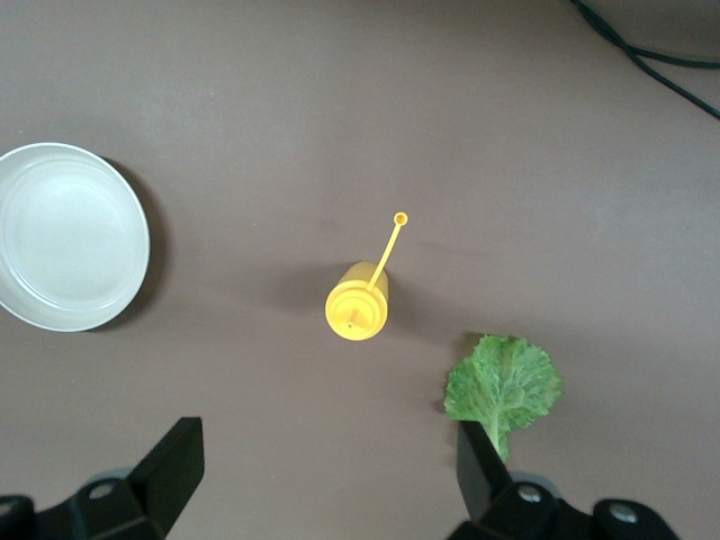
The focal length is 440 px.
**Question:** sideways + vertical offset from gripper axis to the yellow squeeze bottle
(Unit: centimeters)
**Answer:** Right by 0.7cm, up by 1.7cm

**Question:** Do you need to move left to be aligned with the green lettuce leaf?
Options: No | Yes
**Answer:** No

**Question:** Is the green lettuce leaf still farther away than 20cm along the line the tool tip is pointing?
Options: Yes | No
**Answer:** Yes

**Question:** How far should I advance the hand so its fingertips are level with the yellow squeeze bottle?
Options: 3.9cm | 1.9cm | 15.6cm | 7.8cm
**Answer:** 15.6cm

